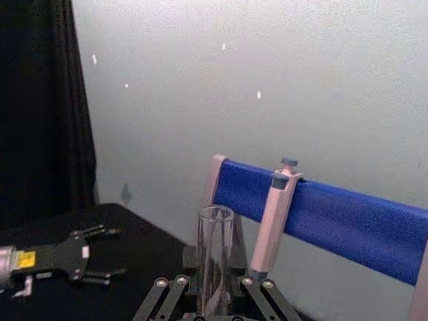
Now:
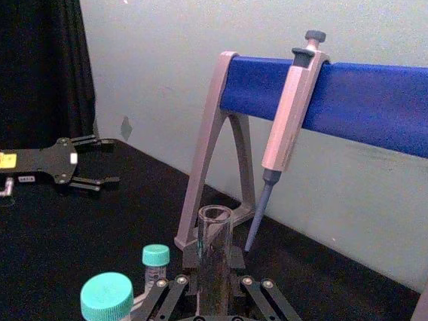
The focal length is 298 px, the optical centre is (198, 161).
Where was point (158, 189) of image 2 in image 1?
[159, 261]
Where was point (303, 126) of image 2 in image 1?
[285, 231]
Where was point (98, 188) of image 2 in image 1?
[108, 282]
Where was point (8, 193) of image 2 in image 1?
[28, 292]
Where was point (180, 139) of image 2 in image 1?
[178, 209]
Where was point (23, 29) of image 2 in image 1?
[33, 106]
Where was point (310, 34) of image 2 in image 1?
[284, 161]
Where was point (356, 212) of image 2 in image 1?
[340, 291]
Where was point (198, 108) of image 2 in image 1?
[194, 185]
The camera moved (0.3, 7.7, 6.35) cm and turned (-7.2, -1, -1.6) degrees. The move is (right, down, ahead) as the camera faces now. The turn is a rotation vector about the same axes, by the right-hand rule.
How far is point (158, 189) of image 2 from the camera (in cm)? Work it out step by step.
In image 1: (159, 261)
Lens distortion: small
With the camera's turn undone = (159, 261) rotated by (7.2, 1, 1.6) degrees = (163, 220)
Shift in y = 220 - 189 = 31 px
Pixels from centre = 220 - 161 = 59 px
Depth = (focal length * move down - pixels from centre * move ahead) / shift = (298 * 7.7 - 59 * 6.35) / 31 = (2294.6 - 374.65) / 31 = 1919.95 / 31 = 61.9 cm
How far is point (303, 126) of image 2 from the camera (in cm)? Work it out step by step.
In image 1: (285, 231)
Lens distortion: small
With the camera's turn undone = (285, 231) rotated by (7.2, 1, 1.6) degrees = (287, 195)
Shift in y = 195 - 126 = 69 px
Pixels from centre = 195 - 161 = 34 px
Depth = (focal length * move down - pixels from centre * move ahead) / shift = (298 * 7.7 - 34 * 6.35) / 69 = (2294.6 - 215.9) / 69 = 2078.7 / 69 = 30.1 cm
